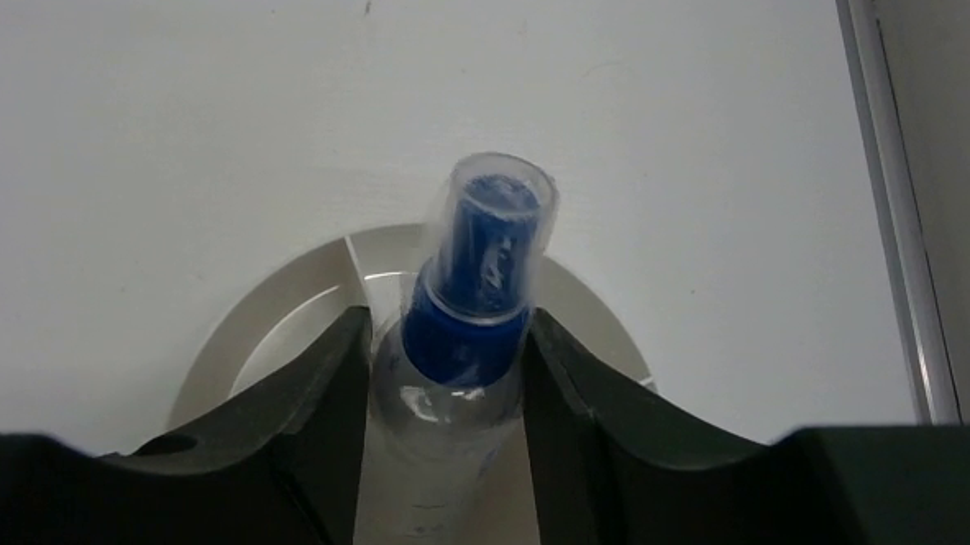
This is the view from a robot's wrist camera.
Could you estimate how far the bottle seen at (447, 373) is from the fingertips of the gripper, in metres? Round it.

I estimate 0.02 metres.

